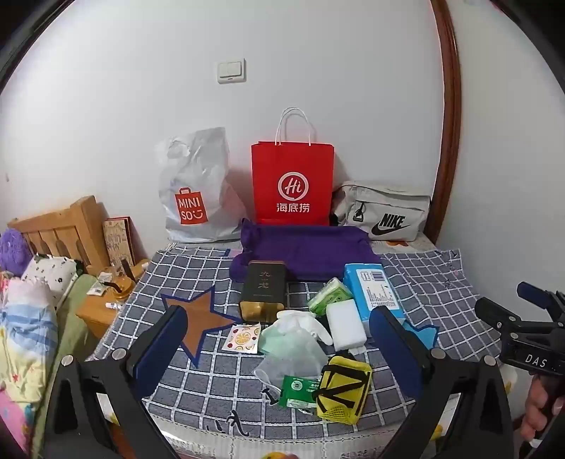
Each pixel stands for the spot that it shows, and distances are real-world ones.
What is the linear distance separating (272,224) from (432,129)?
719mm

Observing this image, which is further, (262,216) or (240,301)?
(262,216)

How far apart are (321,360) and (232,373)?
0.144 meters

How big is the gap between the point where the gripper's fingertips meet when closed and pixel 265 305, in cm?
23.8

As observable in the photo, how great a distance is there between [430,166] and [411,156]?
0.342 ft

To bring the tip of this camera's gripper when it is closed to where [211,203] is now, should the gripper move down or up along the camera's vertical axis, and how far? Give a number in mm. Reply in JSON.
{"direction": "up", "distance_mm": 141}

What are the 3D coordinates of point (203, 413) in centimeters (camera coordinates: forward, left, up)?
(22.4, 10.6, -23.7)

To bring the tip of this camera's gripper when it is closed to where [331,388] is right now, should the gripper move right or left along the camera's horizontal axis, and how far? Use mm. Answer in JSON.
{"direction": "right", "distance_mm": 75}

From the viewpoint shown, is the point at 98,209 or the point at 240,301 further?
the point at 98,209

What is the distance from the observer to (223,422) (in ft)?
0.705

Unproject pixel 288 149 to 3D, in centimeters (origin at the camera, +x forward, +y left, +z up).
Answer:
(53.9, -2.6, 25.7)

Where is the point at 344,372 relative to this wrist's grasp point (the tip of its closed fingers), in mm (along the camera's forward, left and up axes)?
(143, -98, -154)

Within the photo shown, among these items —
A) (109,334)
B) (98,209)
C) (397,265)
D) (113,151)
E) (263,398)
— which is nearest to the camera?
(263,398)

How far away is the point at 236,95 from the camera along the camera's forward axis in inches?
21.61

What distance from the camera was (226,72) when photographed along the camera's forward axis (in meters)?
0.499

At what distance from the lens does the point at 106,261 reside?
29.83 inches

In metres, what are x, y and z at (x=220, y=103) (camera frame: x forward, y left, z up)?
(0.561, 0.183, 0.447)

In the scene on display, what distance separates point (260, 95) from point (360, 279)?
1.948ft

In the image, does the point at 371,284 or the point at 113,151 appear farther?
the point at 113,151

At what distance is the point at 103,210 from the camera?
72.7cm

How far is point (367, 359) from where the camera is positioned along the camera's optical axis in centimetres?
30.8

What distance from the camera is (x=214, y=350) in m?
0.328

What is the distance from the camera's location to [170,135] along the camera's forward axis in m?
0.603

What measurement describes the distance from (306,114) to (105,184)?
32.91 inches

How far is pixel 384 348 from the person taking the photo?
0.280ft

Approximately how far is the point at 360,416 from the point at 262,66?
2.835 feet

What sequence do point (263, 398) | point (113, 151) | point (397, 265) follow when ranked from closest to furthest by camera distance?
point (263, 398) < point (397, 265) < point (113, 151)
